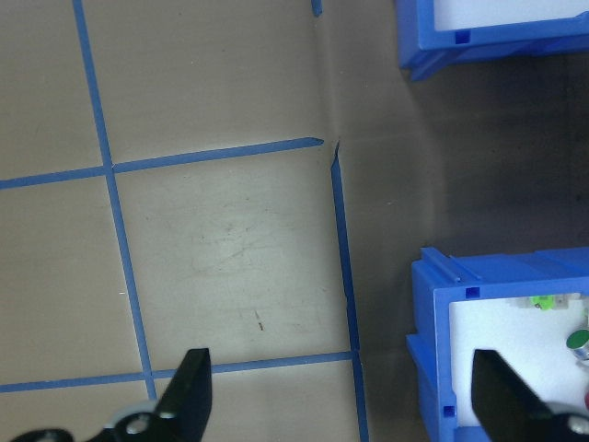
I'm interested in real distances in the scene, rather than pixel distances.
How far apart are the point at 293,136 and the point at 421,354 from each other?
0.257 meters

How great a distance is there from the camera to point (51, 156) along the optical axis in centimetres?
45.8

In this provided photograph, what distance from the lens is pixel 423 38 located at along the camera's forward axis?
33.3 cm

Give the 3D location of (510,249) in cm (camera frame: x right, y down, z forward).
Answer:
(22.1, 2.9, 44.4)

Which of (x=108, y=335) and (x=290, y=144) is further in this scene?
(x=108, y=335)

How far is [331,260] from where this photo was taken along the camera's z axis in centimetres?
45.7

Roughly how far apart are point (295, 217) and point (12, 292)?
0.336 m

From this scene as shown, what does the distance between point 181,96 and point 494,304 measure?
1.267ft

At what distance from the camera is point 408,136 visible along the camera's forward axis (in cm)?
43.3

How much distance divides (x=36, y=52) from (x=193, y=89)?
6.71 inches

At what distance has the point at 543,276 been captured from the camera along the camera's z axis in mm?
346

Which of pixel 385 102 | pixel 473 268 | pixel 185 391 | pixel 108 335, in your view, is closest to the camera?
pixel 185 391

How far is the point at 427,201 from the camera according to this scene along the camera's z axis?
442 mm

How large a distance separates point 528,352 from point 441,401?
14.6 centimetres

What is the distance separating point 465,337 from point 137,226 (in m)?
0.368

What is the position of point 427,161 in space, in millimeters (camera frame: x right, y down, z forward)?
(132, -61, 436)

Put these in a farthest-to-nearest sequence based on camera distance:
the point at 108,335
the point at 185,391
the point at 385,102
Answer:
the point at 108,335
the point at 385,102
the point at 185,391

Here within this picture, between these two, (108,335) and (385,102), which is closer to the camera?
(385,102)

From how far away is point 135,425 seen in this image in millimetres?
99

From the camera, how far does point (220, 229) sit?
1.506 feet

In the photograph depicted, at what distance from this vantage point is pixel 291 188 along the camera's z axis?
0.448 m

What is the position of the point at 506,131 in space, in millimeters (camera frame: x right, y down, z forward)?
(209, -90, 427)

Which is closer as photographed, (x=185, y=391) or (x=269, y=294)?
(x=185, y=391)
